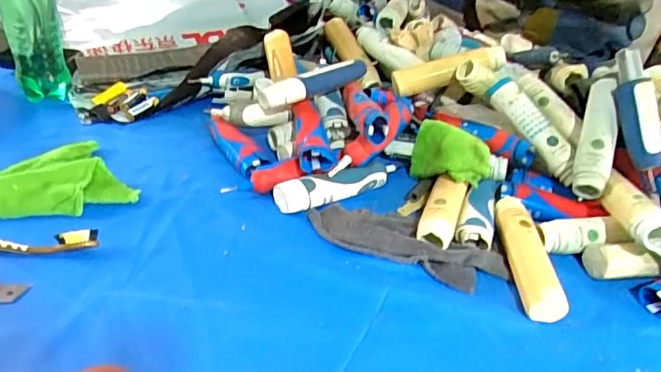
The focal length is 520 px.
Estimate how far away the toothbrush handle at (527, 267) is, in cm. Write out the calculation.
Endpoints: (503, 197), (553, 323)
Actual size ≈ 12.7 cm
Apparent size = sqrt((553 - 503)^2 + (323 - 197)^2) = 136 px
Depth = focal length * actual size / apparent size = 520 * 12.7 / 136 = 48.6 cm
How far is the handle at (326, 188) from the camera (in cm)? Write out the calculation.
Endpoints: (274, 202), (396, 168)
Actual size ≈ 13.4 cm
Apparent size = sqrt((396 - 274)^2 + (202 - 168)^2) = 127 px
Depth = focal length * actual size / apparent size = 520 * 13.4 / 127 = 54.9 cm
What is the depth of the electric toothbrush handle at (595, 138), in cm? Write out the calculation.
Endpoints: (611, 77), (584, 199)
Actual size ≈ 13.3 cm
Apparent size = sqrt((611 - 584)^2 + (199 - 77)^2) = 125 px
Depth = focal length * actual size / apparent size = 520 * 13.3 / 125 = 55.3 cm
